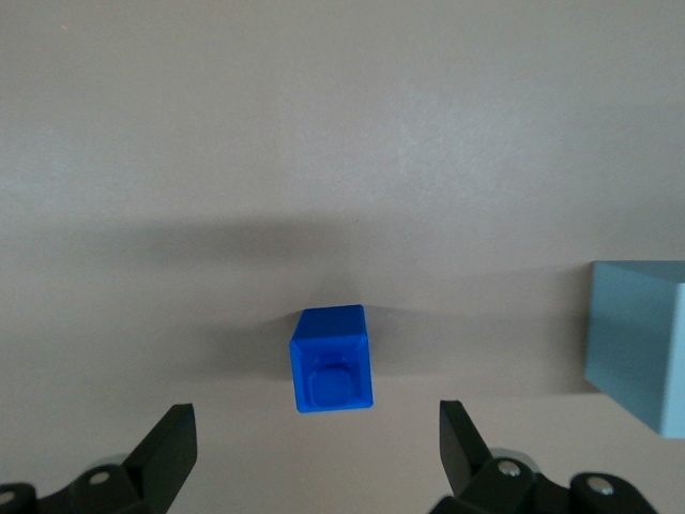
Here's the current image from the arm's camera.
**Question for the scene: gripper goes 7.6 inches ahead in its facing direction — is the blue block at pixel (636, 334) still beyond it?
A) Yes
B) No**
B) No

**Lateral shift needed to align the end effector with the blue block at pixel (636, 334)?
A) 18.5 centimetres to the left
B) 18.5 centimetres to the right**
B) 18.5 centimetres to the right

